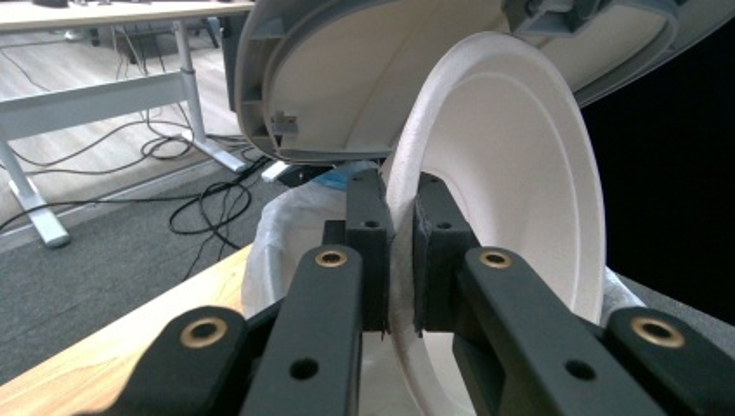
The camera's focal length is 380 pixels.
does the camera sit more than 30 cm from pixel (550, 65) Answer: No
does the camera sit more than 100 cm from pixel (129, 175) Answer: Yes
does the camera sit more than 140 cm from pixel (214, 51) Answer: Yes
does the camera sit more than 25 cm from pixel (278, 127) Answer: No
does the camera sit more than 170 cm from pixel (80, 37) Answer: Yes
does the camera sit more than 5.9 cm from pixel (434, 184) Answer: Yes
